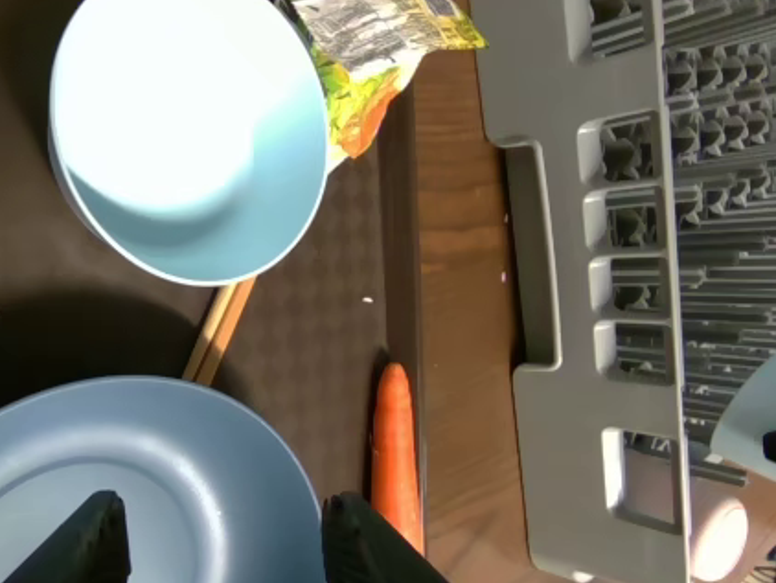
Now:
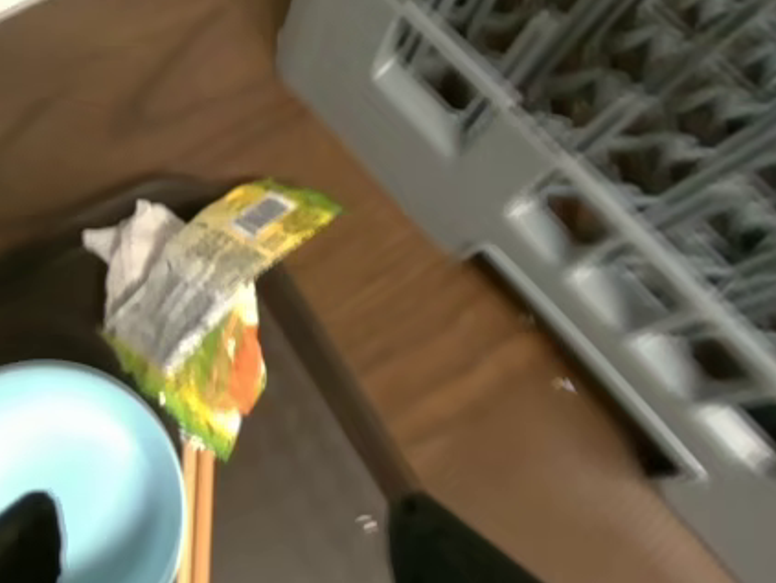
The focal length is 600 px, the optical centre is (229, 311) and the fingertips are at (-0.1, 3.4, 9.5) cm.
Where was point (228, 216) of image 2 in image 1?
out of view
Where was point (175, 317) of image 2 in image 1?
[363, 37]
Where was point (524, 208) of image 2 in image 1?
[590, 130]
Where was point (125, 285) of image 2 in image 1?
out of view
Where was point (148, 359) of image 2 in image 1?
[331, 57]
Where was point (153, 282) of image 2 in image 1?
out of view
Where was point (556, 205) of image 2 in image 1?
[605, 143]
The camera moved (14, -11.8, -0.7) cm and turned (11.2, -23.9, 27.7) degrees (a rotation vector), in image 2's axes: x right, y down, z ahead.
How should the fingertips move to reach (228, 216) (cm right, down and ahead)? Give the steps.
Match in image 1: out of view, so can't triangulate
Estimated depth: about 29.3 cm
Right of the camera = (x - centre x) * depth / focal length = (228 - 229) * 29.3 / 600 = 0.0 cm
Down from the camera = (y - centre y) * depth / focal length = (216 - 311) * 29.3 / 600 = -4.6 cm
From the fingertips = (right, down, depth) - fingertips = (0.0, -4.6, 29.3) - (-0.1, 3.4, 9.5) = (0.1, -8.0, 19.8) cm
Is that point where the fingertips would close? no
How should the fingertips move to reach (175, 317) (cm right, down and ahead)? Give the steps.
Match in image 1: (363, 37)
Lens distortion: small
Corrected for the turn = (363, 37) rotated by (-11.2, 23.9, -27.7) degrees = (498, 44)
Disparity in x = 498 - 175 = 323 px
Pixels from centre = 498 - 229 = 269 px
Depth = (focal length * move right - pixels from centre * move ahead) / disparity = (600 * 14 - 269 * (-0.7)) / 323 = (8400 - (-188.3)) / 323 = 8588.3 / 323 = 26.6 cm
Right of the camera = (x - centre x) * depth / focal length = (175 - 229) * 26.6 / 600 = -2.4 cm
Down from the camera = (y - centre y) * depth / focal length = (317 - 311) * 26.6 / 600 = 0.3 cm
From the fingertips = (right, down, depth) - fingertips = (-2.4, 0.3, 26.6) - (-0.1, 3.4, 9.5) = (-2.3, -3.1, 17.1) cm
Is that point where the fingertips would close? no
